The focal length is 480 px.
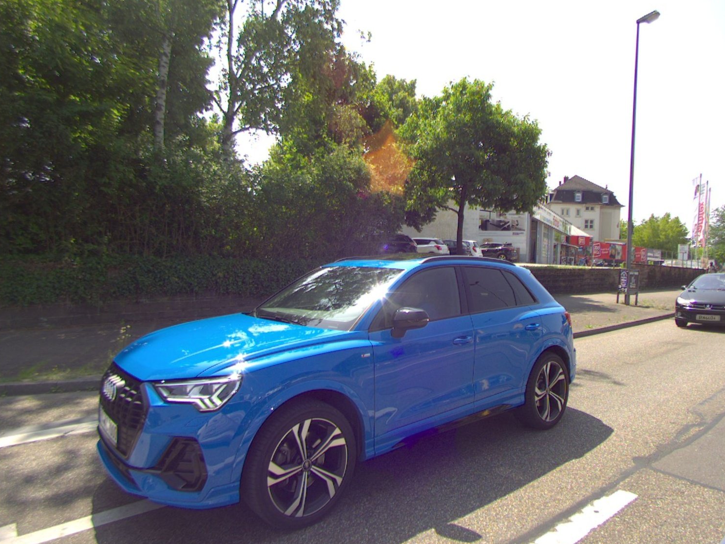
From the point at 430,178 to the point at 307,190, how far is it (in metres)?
11.4

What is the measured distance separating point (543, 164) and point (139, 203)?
558 inches

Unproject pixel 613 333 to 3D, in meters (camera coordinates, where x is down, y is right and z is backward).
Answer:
(1.31, 5.54, -10.49)

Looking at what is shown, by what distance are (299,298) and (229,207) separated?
25.5ft

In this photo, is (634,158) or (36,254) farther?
(634,158)

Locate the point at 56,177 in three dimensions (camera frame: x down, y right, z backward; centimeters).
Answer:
(-178, -600, -967)

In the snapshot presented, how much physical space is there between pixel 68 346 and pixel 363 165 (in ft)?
28.7

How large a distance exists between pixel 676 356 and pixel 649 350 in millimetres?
567

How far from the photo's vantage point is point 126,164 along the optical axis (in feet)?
34.9

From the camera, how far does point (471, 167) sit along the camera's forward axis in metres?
19.6

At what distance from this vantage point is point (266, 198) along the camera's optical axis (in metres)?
12.1

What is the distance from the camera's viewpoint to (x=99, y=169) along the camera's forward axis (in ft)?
32.0

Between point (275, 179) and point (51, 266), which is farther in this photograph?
point (275, 179)

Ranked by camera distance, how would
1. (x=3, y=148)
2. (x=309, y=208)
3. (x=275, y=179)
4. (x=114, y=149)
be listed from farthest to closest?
(x=309, y=208) > (x=275, y=179) > (x=114, y=149) > (x=3, y=148)

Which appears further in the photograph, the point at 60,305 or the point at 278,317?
the point at 60,305

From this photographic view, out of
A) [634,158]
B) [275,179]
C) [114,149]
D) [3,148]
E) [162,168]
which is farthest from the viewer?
[634,158]

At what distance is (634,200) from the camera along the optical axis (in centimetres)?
1718

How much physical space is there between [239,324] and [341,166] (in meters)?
10.4

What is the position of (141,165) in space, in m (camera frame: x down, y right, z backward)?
(-2.28, -4.95, -10.98)

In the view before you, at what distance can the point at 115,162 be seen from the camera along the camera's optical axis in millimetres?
9843

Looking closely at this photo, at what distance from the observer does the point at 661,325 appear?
11963mm

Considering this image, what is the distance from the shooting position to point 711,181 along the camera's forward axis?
37.6m

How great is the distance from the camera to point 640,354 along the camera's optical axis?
26.3ft
